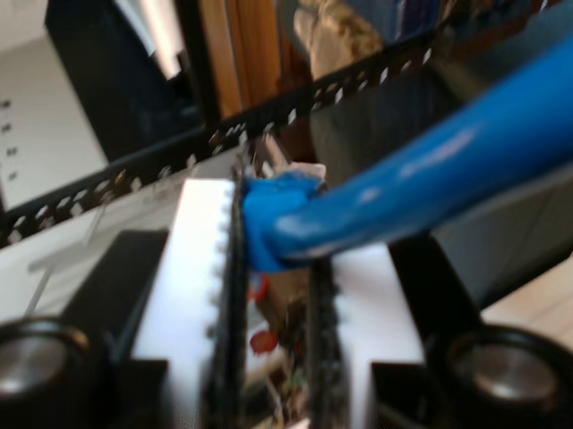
Which sits closer to the camera, the point at (461, 237) or the point at (103, 278), in this frame?
Answer:
The point at (103, 278).
Which sits closer to the camera, the point at (228, 204) or the point at (363, 310), in this frame?
Answer:
The point at (363, 310).
Is the gap between the camera and the point at (198, 230) smaller than 5 centimetres? Answer yes or no.
Answer:
No.
Is the point at (144, 317) less than 5 centimetres from the camera? Answer yes or no.
Answer:
No.
What is the distance between the camera and the point at (109, 266) in cm?
Answer:
8.4 centimetres.
